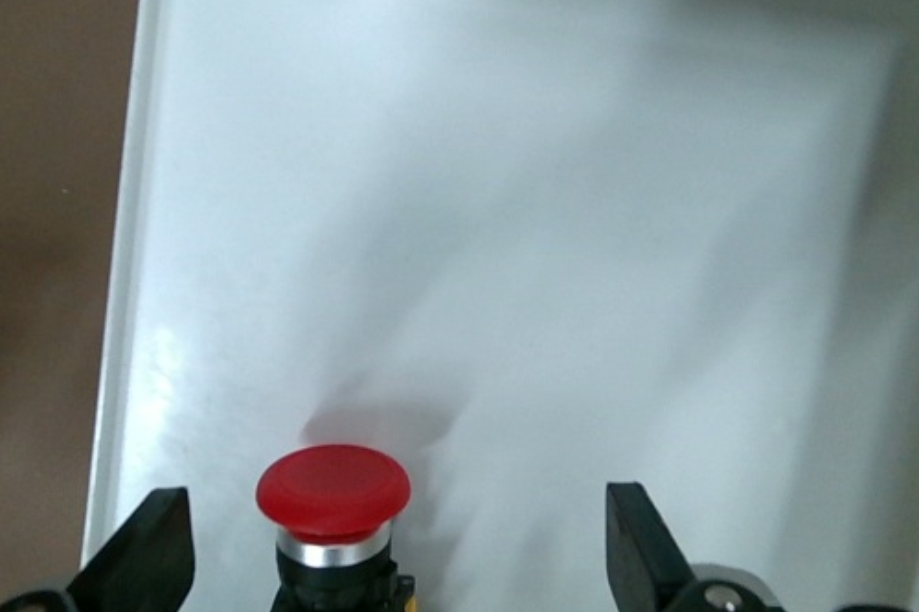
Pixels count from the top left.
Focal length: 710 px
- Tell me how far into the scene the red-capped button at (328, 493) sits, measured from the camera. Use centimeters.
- I'd estimate 19 centimeters.
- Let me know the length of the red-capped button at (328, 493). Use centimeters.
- Estimated 4 centimeters.
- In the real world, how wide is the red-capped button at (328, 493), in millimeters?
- Around 28 millimeters, I'd say.
